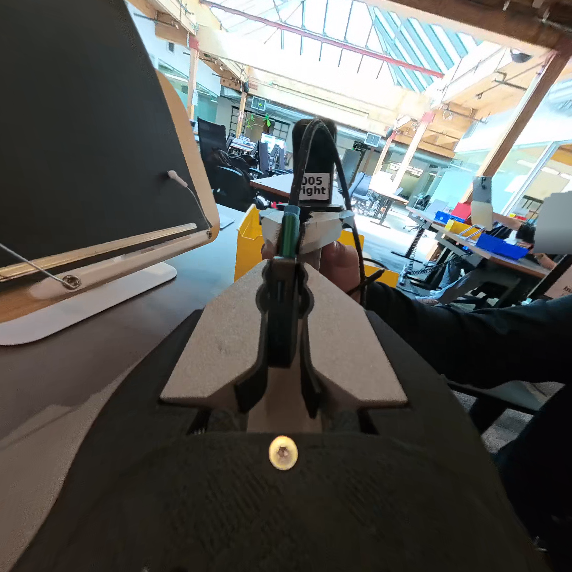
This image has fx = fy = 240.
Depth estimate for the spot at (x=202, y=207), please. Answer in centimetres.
37.2

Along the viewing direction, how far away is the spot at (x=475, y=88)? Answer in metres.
4.777

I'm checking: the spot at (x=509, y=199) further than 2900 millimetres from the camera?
yep

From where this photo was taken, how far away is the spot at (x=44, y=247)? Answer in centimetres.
18.7

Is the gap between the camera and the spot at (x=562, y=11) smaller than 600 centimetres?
yep

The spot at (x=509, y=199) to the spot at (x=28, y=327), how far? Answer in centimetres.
645.3

